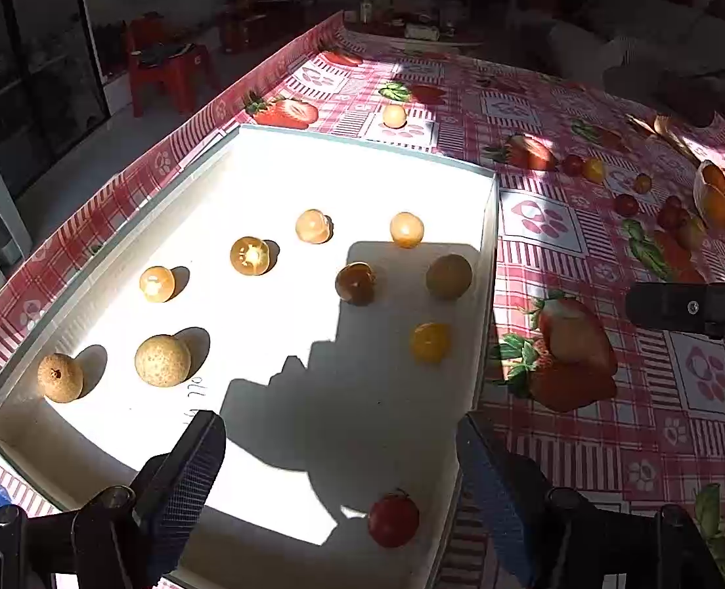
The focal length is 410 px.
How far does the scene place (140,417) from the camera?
162mm

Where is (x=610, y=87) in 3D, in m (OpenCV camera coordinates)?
(0.924, -0.769, 1.154)

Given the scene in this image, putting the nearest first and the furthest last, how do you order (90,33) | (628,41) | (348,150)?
(348,150)
(628,41)
(90,33)

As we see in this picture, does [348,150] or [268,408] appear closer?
[268,408]

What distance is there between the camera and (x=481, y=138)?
0.384 metres

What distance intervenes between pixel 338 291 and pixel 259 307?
0.142 feet

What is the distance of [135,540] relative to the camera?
59 millimetres

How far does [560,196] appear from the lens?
320 mm

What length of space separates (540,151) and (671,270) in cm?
18.5

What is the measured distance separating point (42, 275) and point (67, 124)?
189.6cm

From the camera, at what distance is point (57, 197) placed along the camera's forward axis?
125.5 cm

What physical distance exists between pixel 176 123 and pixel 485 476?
2036 millimetres

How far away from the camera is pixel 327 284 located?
0.226 metres

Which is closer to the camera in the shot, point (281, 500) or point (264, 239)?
point (281, 500)

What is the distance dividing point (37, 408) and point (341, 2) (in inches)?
196.62

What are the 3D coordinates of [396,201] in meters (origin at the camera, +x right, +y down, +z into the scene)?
(0.025, -0.067, 0.287)

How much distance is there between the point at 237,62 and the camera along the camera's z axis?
2.413 meters

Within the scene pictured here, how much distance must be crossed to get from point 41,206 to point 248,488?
5.505 ft

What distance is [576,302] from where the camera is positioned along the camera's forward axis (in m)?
0.234

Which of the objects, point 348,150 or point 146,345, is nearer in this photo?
point 146,345

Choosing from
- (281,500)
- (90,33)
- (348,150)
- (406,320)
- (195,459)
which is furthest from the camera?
(90,33)

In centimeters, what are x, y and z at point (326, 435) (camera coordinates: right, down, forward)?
(-1.5, 6.1, 16.7)

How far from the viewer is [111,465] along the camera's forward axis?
144 mm
